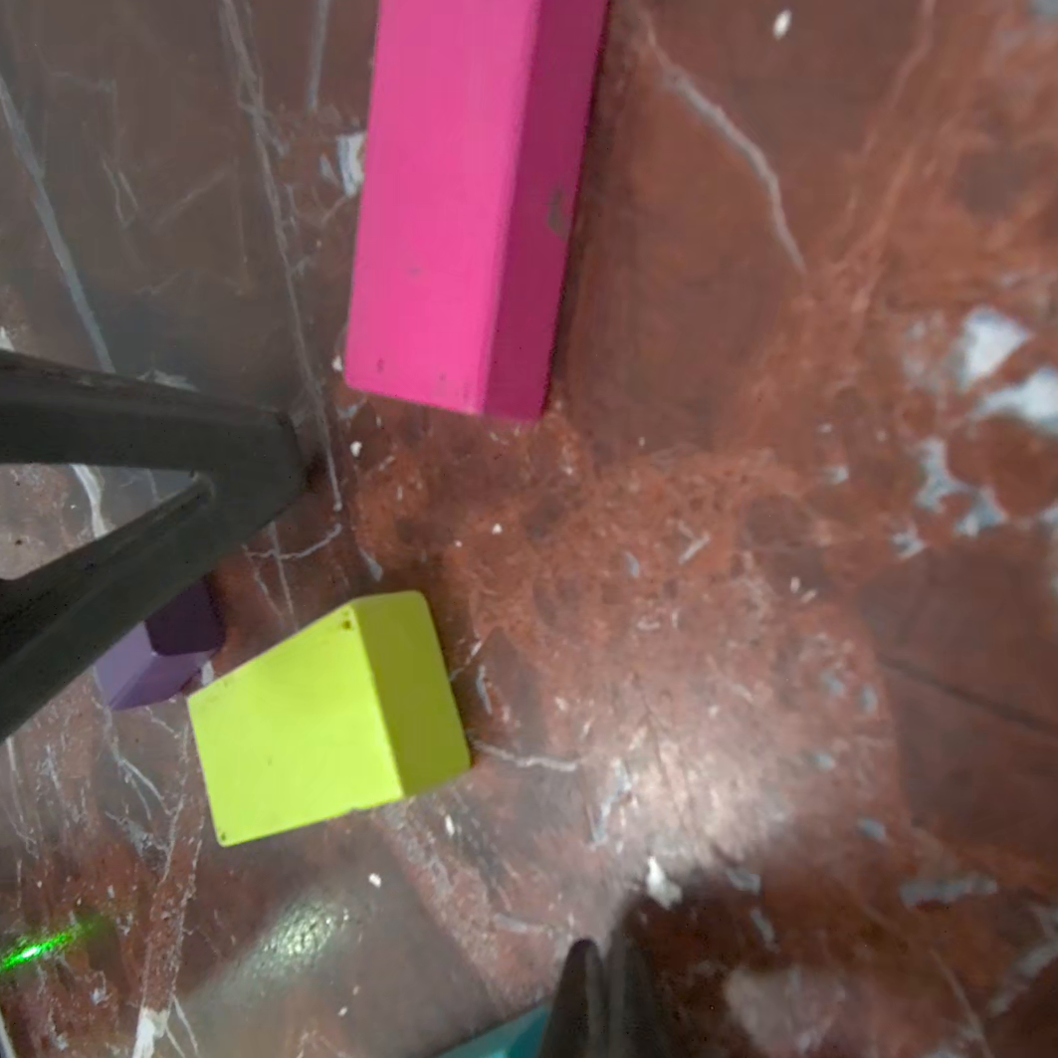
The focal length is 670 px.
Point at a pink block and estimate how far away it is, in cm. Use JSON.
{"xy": [486, 50], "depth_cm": 8.2}
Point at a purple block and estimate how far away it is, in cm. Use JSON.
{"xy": [153, 660], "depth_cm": 14.5}
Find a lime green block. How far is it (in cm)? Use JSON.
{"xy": [326, 726], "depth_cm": 10.8}
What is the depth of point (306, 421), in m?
0.132
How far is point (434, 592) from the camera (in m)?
0.114
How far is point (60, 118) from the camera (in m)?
0.187
